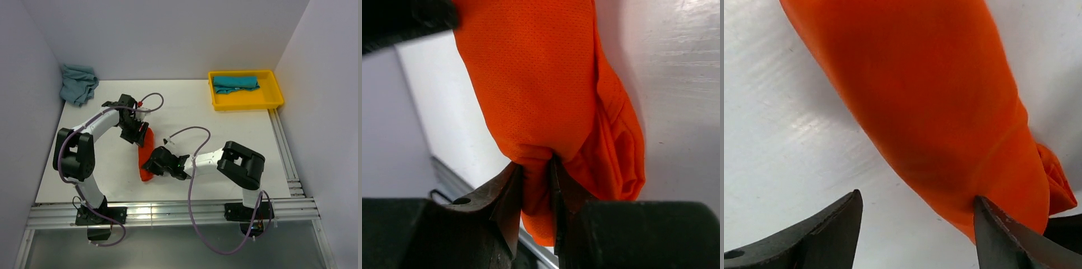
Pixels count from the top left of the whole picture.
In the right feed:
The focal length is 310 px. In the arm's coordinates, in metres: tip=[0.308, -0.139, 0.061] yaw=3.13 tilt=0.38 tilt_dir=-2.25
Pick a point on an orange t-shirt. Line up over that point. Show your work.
Orange t-shirt: pixel (930, 107)
Spot straight below the gripper: (913, 189)
Gap right in the image ~ 0.010 m
Gap up in the image ~ 0.042 m
Image right, in the arm's axes = (cos(yaw), sin(yaw)) = (cos(3.13), sin(3.13)) = (-1.000, 0.012)
Image up, in the arm's axes = (-sin(yaw), cos(yaw)) = (-0.012, -1.000)
Move = gap right * image right + gap up * image up = 0.010 * (-1.000, 0.012) + 0.042 * (-0.012, -1.000) = (-0.011, -0.042) m
Target = tip + move = (0.308, -0.139) + (-0.011, -0.042) = (0.297, -0.181) m
Length of the move = sqrt((-0.011)**2 + (-0.042)**2) = 0.043 m
Already lined up (within 0.02 m)? 0.043 >= 0.02, so no
